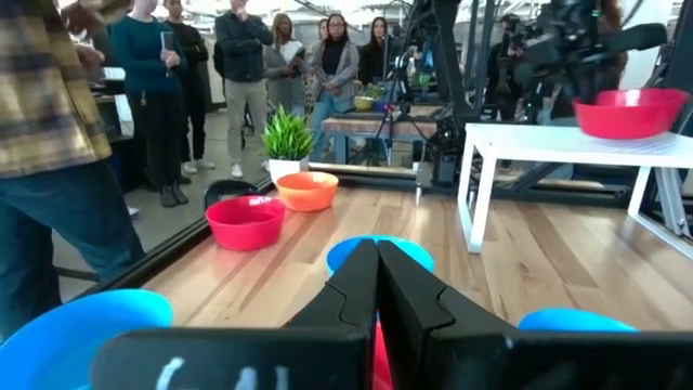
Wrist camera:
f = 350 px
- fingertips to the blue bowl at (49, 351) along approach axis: 13.9 cm.
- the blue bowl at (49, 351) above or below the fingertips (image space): Below.
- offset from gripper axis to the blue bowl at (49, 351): Left 26.9 cm, down 17.0 cm.
